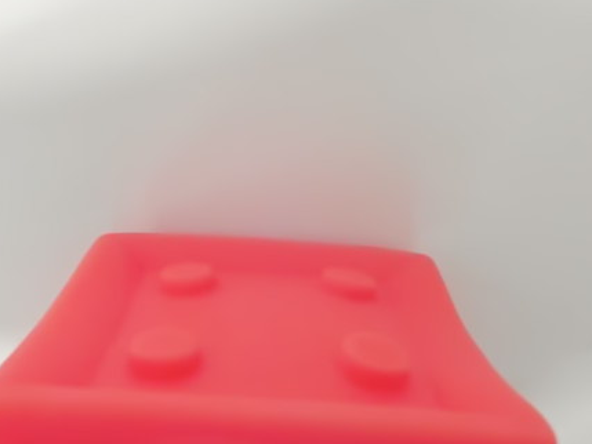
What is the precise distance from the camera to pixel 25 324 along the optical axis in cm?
12.3

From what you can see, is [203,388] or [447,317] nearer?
[203,388]

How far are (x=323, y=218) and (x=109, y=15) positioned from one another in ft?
0.16

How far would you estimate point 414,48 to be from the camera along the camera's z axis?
4.41 inches

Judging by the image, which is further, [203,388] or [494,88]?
[494,88]

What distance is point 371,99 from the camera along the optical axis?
0.11 meters

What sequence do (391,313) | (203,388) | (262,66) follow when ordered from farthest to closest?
(262,66) → (391,313) → (203,388)

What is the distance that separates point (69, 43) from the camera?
110 mm

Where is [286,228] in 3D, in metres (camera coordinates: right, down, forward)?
(-0.002, 0.001, 0.120)

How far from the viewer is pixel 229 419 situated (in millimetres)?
66

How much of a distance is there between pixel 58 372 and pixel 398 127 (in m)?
0.07

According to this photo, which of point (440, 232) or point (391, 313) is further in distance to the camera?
point (440, 232)

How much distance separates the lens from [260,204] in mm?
118

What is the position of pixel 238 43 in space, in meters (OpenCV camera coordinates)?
(-0.009, -0.028, 0.111)

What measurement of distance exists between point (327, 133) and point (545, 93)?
0.04 m

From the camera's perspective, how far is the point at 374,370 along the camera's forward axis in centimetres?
7.1

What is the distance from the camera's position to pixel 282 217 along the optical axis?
119mm

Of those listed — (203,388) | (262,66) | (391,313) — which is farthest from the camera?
(262,66)

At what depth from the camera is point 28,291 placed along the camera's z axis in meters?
0.12

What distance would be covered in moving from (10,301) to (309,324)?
65 mm

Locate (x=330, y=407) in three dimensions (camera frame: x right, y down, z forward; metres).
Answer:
(0.003, 0.018, 0.067)

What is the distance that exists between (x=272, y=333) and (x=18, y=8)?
0.221 feet
